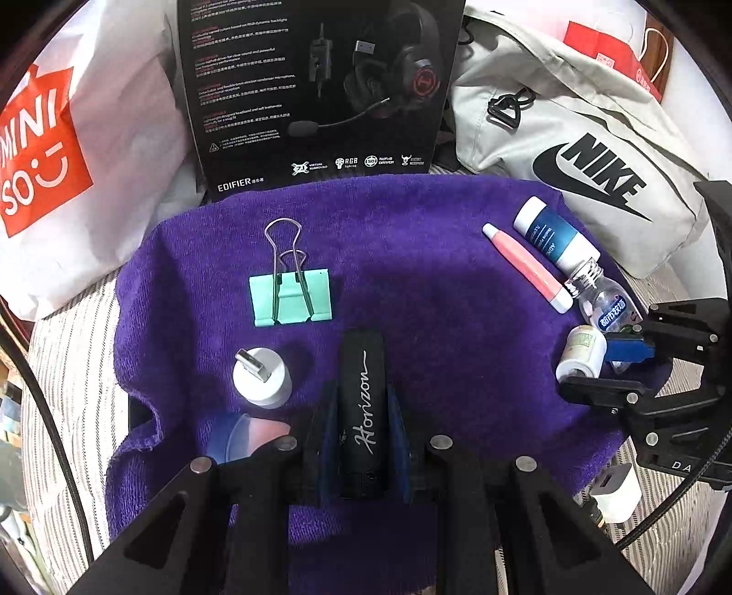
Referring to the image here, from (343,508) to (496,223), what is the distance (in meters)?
0.224

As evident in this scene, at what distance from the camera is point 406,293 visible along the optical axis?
6.37 inches

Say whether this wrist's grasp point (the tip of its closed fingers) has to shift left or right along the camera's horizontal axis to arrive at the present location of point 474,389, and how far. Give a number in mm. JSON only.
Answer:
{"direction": "right", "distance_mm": 58}

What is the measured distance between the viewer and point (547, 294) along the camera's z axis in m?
0.166

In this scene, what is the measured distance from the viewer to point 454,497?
56mm

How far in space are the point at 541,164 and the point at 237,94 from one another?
260mm

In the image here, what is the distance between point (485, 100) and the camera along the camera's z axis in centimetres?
18.5

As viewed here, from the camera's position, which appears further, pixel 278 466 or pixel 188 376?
pixel 188 376

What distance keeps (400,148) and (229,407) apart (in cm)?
24.0

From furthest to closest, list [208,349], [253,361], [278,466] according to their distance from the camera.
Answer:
[208,349] → [253,361] → [278,466]

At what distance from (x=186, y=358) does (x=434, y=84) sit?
0.266 meters

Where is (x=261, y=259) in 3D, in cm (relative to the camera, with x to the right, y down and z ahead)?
(-6.2, -3.6, 16.3)

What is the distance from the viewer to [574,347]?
12.9cm

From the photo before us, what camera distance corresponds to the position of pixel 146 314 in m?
0.109

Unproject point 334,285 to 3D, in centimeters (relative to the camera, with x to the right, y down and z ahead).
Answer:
(-1.6, -1.8, 16.0)

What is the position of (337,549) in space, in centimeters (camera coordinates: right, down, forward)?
(-1.0, 9.9, 9.0)

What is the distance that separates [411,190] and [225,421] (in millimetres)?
179

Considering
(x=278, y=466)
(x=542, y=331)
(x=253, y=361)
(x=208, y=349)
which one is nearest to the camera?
(x=278, y=466)

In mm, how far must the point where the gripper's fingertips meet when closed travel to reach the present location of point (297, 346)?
39

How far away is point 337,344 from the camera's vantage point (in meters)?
0.141

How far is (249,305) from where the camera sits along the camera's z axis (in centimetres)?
14.8

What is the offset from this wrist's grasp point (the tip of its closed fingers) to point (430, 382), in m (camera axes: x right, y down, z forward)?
(0.034, -0.002, 0.004)

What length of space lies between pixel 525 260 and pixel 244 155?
0.742 feet

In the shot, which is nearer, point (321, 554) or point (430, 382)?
point (321, 554)

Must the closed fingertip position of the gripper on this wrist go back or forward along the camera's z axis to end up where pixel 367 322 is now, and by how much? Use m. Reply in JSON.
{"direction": "forward", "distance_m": 0.019}

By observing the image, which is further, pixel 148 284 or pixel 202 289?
pixel 202 289

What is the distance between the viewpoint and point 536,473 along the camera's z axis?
59mm
